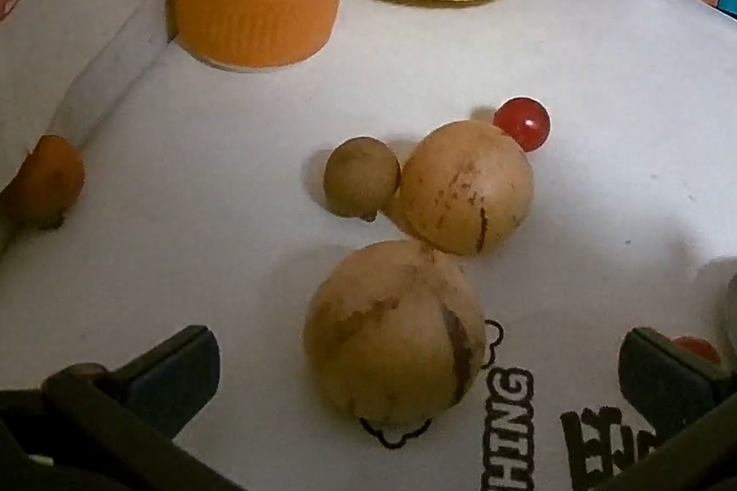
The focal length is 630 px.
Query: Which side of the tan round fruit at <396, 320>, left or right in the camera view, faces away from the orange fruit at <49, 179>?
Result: right
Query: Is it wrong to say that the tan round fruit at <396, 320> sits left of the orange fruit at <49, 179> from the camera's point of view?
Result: yes
